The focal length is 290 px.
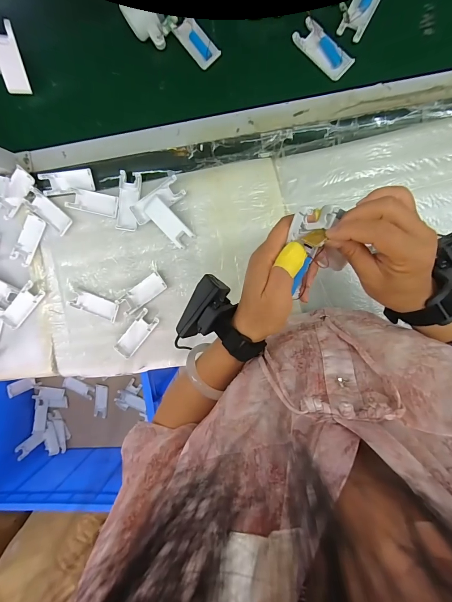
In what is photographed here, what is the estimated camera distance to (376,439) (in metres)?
0.196

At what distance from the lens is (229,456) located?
22.0 centimetres

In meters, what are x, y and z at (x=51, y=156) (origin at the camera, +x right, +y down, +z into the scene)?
(-0.339, -0.281, 0.574)

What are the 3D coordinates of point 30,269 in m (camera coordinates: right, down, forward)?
(-0.394, -0.065, 0.595)

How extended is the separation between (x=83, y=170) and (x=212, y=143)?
245mm

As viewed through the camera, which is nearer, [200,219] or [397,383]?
[397,383]

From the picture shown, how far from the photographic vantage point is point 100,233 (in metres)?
0.565

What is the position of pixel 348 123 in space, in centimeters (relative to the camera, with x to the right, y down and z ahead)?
(20.6, -29.9, 49.5)

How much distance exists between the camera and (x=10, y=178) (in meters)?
0.567

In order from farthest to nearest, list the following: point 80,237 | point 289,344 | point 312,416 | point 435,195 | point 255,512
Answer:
point 80,237, point 435,195, point 289,344, point 312,416, point 255,512

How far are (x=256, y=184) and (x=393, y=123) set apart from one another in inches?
9.49

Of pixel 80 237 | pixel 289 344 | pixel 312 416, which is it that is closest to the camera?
pixel 312 416

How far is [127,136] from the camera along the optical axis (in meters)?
0.554

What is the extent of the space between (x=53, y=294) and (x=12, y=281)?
0.290ft

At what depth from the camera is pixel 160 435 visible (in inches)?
13.12

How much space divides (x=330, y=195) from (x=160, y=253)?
32.4 cm

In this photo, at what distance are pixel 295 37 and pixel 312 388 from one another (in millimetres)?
567

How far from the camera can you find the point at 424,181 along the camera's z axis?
0.487 metres

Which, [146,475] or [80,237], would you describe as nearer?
[146,475]

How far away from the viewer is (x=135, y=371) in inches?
23.32

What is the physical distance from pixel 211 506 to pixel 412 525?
0.116 m

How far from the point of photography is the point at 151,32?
50.2cm

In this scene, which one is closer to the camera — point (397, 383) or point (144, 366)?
point (397, 383)
